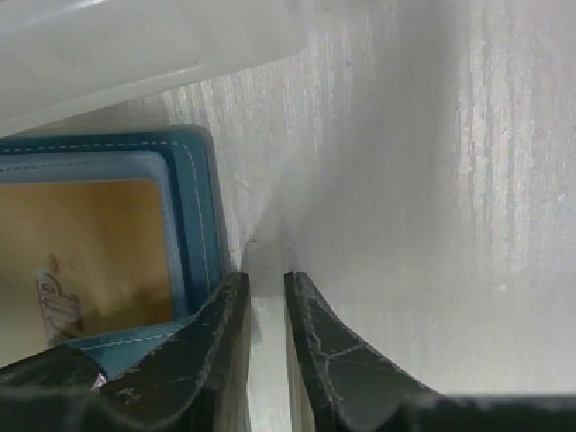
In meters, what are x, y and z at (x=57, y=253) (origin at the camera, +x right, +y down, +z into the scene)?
(-0.056, 0.009, 0.145)

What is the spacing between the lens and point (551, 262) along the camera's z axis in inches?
5.60

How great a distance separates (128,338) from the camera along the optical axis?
0.151 metres

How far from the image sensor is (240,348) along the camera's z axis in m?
0.124

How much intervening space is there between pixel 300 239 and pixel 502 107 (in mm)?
54

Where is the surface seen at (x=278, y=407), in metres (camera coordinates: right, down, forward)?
(-0.003, 0.053, 0.169)

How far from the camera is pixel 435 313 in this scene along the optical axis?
151mm

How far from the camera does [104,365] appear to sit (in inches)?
5.93

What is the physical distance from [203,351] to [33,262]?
7.2 cm

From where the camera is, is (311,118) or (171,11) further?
(311,118)

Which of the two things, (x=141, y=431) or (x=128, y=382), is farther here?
(x=128, y=382)

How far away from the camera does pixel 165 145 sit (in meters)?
0.141

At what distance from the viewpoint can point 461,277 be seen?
14.7cm

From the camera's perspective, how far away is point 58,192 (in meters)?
0.141

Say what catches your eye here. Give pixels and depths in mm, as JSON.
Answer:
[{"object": "gold card", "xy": [49, 256], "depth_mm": 145}]

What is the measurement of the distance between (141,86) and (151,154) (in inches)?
1.32

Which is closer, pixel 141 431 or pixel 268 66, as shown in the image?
pixel 141 431

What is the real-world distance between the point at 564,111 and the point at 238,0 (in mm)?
77
